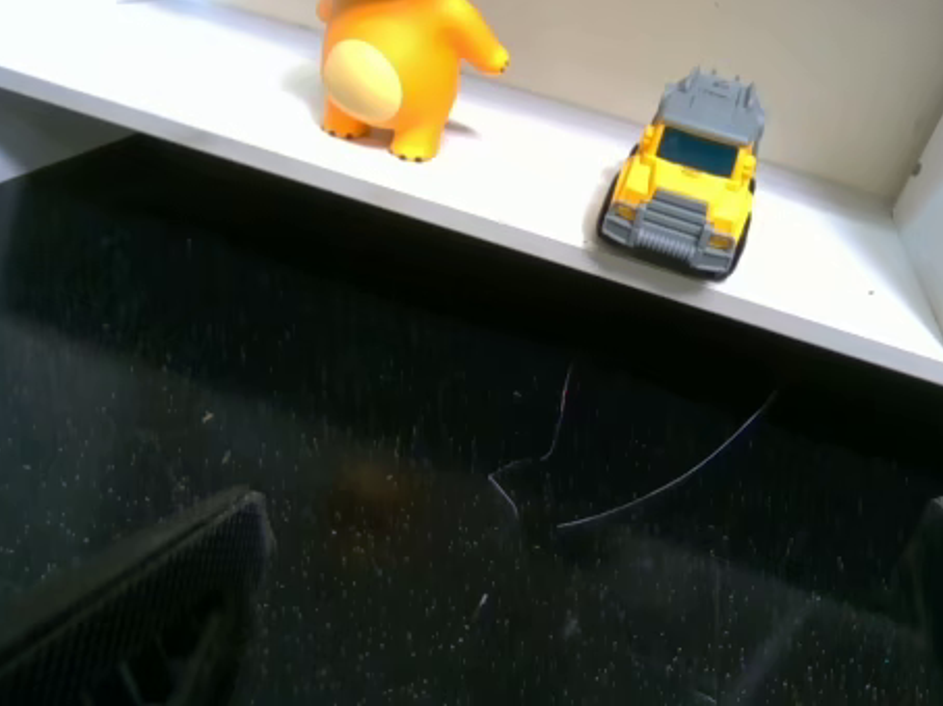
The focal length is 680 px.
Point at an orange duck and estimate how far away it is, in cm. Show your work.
Position in the image: (393, 52)
Opposite edges: (322, 60), (509, 60)
Size in pixels = 509 - 322 = 187 px
Actual size ≈ 8.7 cm
Depth = focal length · actual size / size in pixels = 680 · 8.7 / 187 = 31.6 cm
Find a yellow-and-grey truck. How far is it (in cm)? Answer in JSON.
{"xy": [686, 156], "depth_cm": 27.7}
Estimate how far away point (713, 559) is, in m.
0.291
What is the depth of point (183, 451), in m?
0.282
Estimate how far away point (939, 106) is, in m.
0.406
